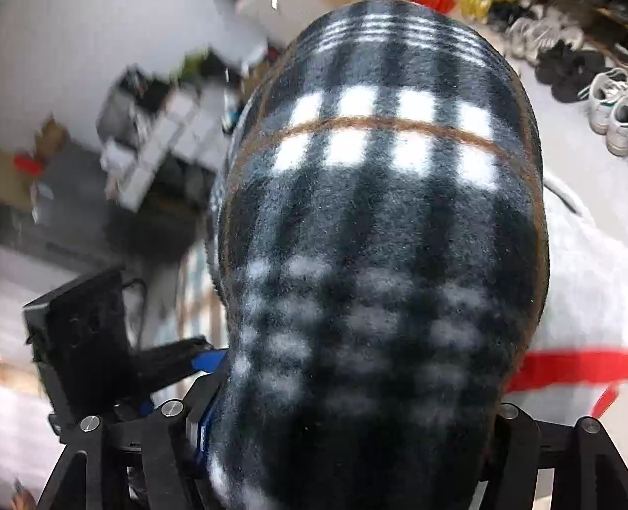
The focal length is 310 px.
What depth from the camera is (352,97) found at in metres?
0.069

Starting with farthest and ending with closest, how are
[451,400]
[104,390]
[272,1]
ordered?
[272,1], [104,390], [451,400]

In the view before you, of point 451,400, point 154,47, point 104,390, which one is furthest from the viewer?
point 154,47

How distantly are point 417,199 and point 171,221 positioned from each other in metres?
2.363

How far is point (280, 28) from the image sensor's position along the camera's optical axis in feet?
3.296

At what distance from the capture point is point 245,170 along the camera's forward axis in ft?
0.268

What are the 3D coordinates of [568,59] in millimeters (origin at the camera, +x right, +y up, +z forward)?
(670, 549, 495)

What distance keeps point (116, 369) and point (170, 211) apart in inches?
86.14

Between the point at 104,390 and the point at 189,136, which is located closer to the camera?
the point at 104,390

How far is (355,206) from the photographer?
2.43 inches

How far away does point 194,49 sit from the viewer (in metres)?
1.364

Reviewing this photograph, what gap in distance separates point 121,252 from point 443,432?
2.562 m

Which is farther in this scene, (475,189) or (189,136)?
(189,136)

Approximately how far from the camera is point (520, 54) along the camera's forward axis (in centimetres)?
64.0

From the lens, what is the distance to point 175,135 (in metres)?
1.428

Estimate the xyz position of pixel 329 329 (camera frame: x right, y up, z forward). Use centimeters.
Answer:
(0.3, -1.5, 6.1)

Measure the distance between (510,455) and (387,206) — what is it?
73 millimetres

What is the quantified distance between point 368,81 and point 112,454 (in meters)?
0.131

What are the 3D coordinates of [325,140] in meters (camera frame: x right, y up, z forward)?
(0.002, 0.026, 0.068)

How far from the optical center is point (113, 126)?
1636 mm

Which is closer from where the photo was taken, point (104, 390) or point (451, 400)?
point (451, 400)

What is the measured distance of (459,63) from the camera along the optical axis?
68 millimetres

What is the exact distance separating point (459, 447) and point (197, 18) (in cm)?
187.5
